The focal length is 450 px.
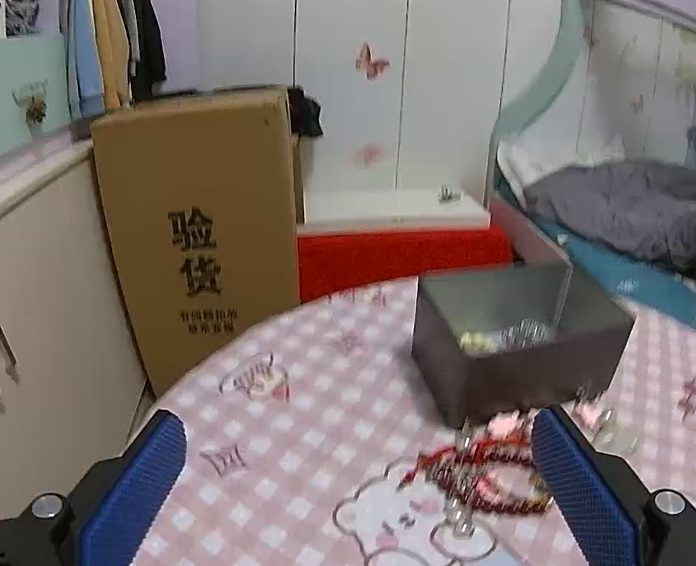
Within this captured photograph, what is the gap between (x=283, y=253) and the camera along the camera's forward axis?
1.025 meters

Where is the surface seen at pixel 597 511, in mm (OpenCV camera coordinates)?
(48, 44, 68)

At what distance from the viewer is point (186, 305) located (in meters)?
1.046

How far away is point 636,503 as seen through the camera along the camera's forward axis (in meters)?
0.062

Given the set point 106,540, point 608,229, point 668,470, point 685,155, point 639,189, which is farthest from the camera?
point 685,155

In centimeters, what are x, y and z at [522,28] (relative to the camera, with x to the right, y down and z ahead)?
(65.5, -97.1, 140.8)

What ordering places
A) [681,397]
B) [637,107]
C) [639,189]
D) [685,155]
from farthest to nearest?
[685,155]
[637,107]
[639,189]
[681,397]

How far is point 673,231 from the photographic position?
1.007m

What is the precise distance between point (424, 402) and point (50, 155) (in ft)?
3.194

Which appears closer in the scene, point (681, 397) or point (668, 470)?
point (668, 470)

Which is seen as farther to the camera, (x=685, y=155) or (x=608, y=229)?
(x=685, y=155)

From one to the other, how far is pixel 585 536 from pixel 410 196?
1600mm

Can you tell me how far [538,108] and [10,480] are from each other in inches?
75.98

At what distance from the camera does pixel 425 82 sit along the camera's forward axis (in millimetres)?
1503

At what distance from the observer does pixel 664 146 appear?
1.658 metres

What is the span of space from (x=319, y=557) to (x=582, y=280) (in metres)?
0.286

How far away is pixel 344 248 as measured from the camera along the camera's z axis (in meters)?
1.394

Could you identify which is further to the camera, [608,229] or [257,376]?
[608,229]

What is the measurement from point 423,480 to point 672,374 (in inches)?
9.78

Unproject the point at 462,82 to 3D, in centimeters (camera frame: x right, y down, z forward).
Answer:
(42.4, -75.0, 150.9)

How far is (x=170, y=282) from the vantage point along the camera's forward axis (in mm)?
1010

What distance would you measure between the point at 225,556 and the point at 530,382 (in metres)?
0.214

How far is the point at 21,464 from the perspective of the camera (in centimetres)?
54.0
